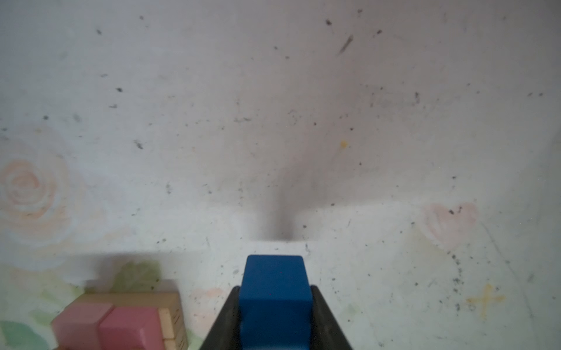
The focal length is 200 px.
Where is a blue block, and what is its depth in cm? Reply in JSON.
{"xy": [275, 292], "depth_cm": 8.1}
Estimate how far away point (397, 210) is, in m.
0.128
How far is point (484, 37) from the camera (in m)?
0.105
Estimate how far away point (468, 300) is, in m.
0.141
